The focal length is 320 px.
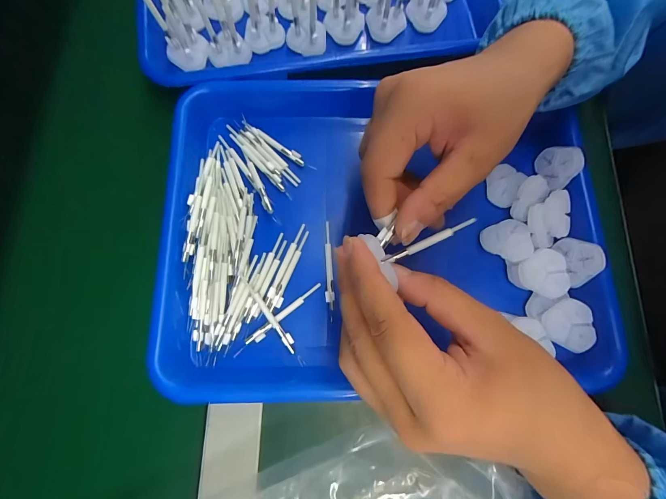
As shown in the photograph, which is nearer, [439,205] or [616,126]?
[439,205]

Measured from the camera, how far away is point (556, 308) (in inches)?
9.49

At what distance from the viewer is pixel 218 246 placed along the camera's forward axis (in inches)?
9.75

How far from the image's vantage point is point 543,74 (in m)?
0.19

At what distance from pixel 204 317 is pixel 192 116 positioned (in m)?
0.17

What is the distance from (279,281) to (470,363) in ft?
0.49

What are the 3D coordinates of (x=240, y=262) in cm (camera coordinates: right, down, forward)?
(-7.0, 1.0, 24.3)

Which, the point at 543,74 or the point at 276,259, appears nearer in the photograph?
the point at 543,74

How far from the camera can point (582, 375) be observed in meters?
0.23

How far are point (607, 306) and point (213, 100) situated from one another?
13.69 inches

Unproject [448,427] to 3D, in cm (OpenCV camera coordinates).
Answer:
(4.9, 7.5, 13.5)

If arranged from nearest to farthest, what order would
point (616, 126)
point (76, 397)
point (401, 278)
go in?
point (401, 278), point (616, 126), point (76, 397)

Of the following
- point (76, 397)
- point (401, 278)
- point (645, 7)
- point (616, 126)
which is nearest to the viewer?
point (401, 278)

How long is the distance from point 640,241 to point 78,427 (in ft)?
2.95

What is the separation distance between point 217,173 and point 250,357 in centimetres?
14.9

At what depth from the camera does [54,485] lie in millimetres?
541

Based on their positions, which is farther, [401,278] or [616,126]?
[616,126]

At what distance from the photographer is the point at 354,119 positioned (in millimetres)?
288

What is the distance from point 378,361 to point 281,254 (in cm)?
12.6

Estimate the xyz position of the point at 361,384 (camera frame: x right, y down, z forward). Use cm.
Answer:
(1.5, 7.4, 17.5)

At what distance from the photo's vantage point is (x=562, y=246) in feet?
0.83

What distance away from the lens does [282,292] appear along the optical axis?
0.814ft

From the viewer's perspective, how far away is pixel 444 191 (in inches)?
6.97
